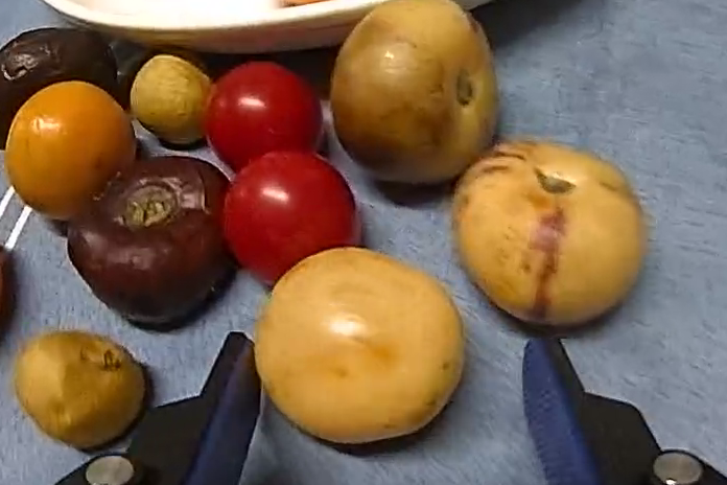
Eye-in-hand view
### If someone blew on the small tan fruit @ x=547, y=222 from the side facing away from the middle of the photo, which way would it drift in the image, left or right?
left

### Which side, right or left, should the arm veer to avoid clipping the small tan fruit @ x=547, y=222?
left

